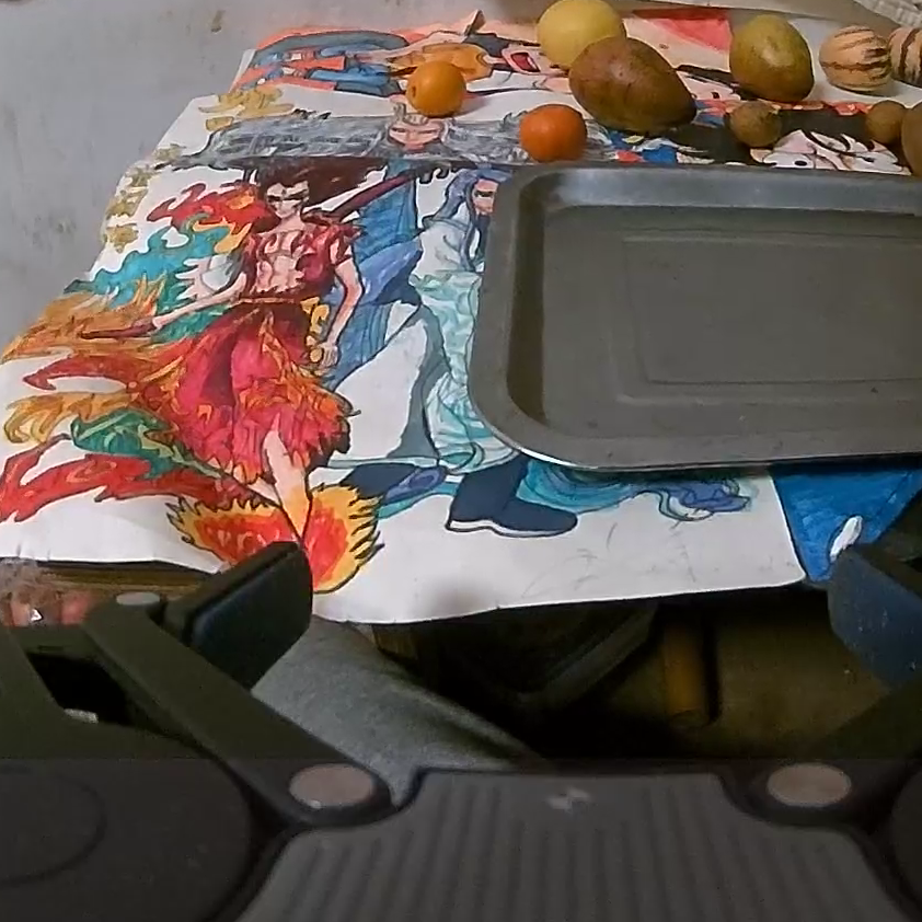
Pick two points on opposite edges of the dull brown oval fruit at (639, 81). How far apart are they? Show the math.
Actual span ≈ 5.0 cm
Opposite edges: (600, 121), (663, 58)
Apparent span = √((663 − 600)² + (121 − 58)²) = 89 px
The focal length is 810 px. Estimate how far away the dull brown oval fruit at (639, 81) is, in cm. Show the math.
Distance = focal length × actual span / apparent span = 810 × 5.0 / 89 = 45.5 cm
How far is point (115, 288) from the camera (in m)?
0.306
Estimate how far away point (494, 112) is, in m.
0.463
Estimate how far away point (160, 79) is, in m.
0.592
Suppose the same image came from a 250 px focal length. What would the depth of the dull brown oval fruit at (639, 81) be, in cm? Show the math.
Distance = focal length × actual span / apparent span = 250 × 5.0 / 89 = 14.0 cm
